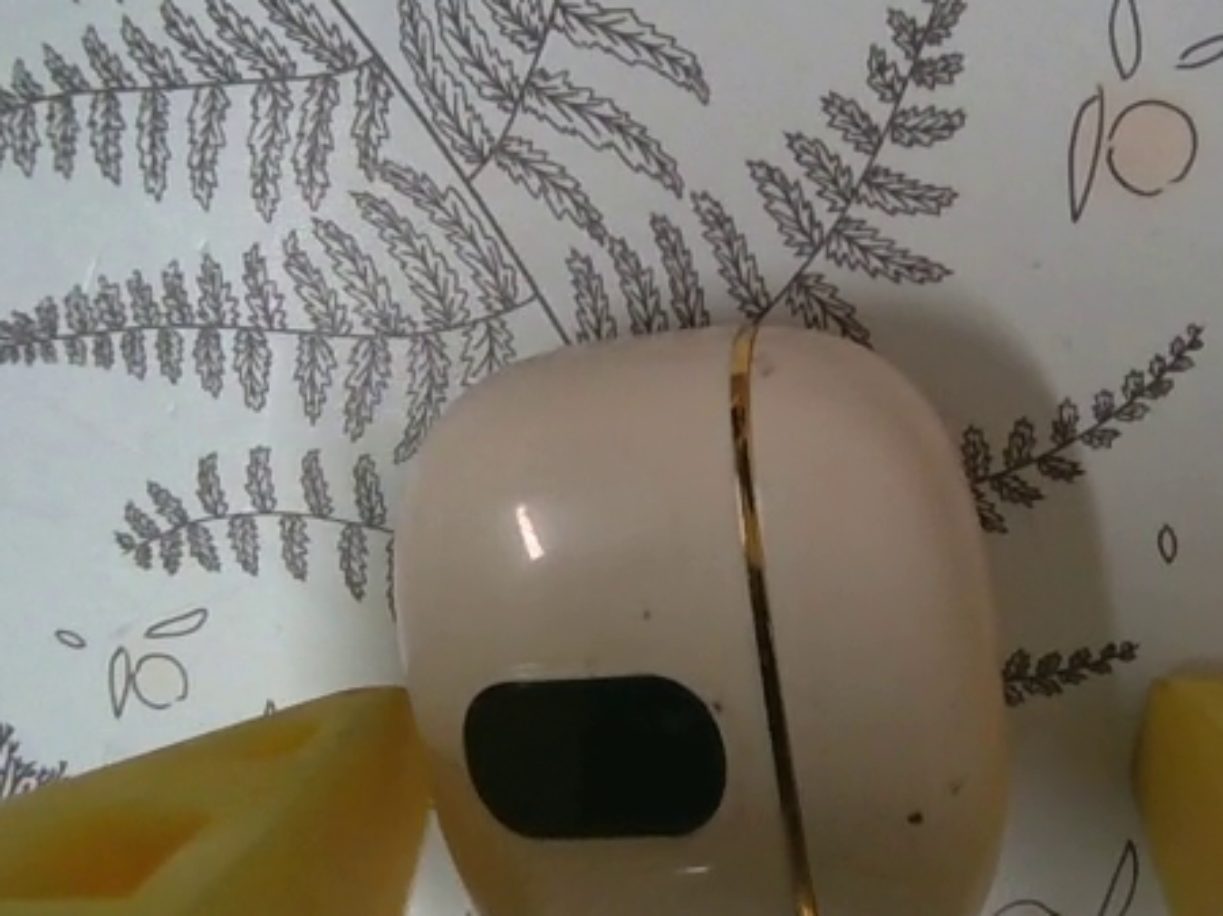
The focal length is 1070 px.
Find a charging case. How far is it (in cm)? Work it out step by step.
Location: (694, 599)
Endpoints: (412, 690), (997, 635)
Size in pixels = √((997 - 412)² + (690 - 635)²) = 588 px
Actual size ≈ 4.3 cm
Depth = focal length × actual size / size in pixels = 1070 × 4.3 / 588 = 7.8 cm
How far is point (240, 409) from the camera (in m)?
0.10
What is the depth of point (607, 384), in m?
0.08
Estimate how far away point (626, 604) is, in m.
0.07
